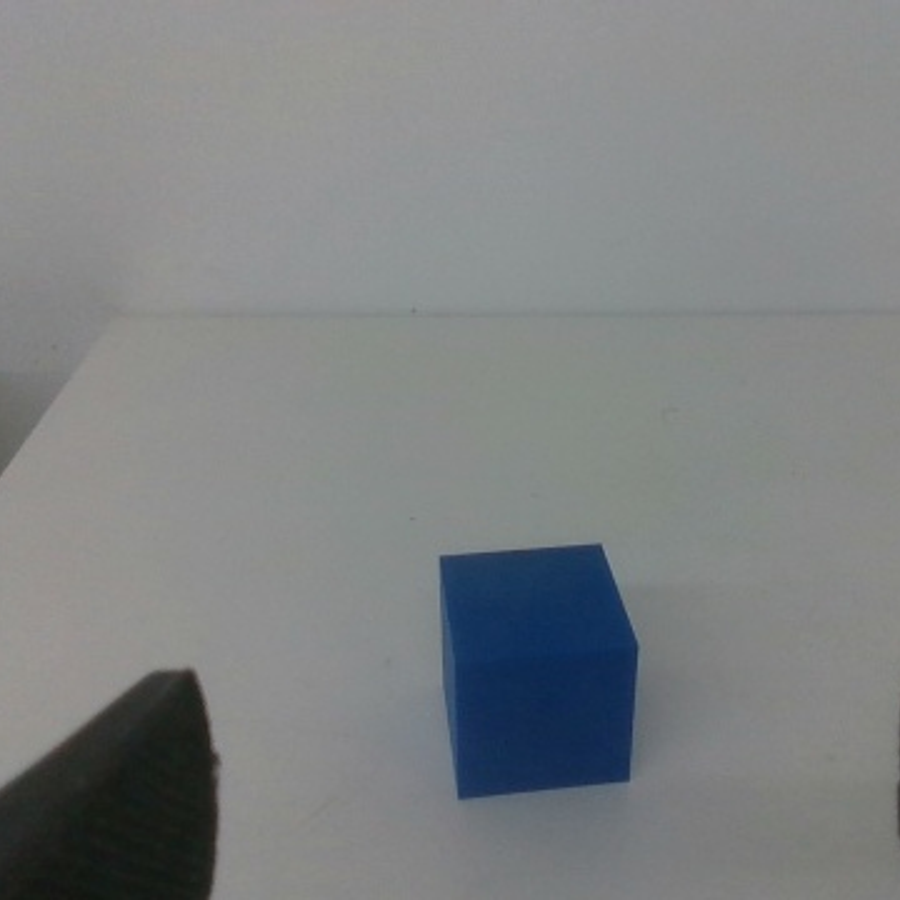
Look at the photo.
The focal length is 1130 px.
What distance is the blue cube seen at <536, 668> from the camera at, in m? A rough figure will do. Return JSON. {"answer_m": 0.31}
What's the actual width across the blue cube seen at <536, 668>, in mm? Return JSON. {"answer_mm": 53}
